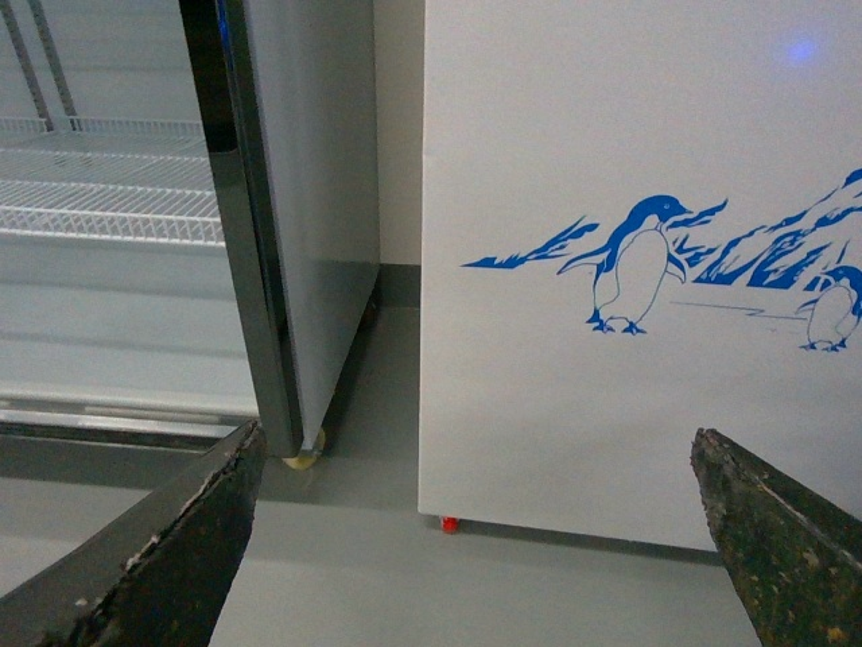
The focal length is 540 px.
Taken left-right from the claw, the fridge at (x=641, y=175) is located 14.3 cm right.
To center on the penguin at (x=837, y=310), the arm must translate right.
Counting only the direction the gripper points, the penguin at (x=837, y=310) is ahead of the jaw tips by 28.8 cm.
The forward offset of the fridge at (x=641, y=175) from the gripper's fingertips along the gripper's axis is 31.0 cm.
